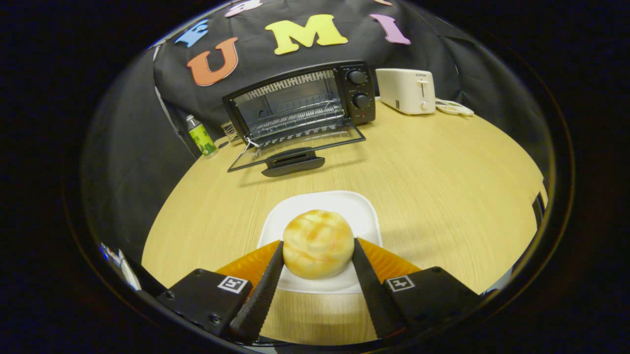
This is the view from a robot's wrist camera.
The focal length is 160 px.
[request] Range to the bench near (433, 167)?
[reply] 204 millimetres
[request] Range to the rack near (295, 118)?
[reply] 420 millimetres
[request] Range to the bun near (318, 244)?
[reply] 114 millimetres
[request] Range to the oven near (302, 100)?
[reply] 474 millimetres
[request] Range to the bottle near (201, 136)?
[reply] 435 millimetres
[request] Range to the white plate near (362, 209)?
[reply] 180 millimetres
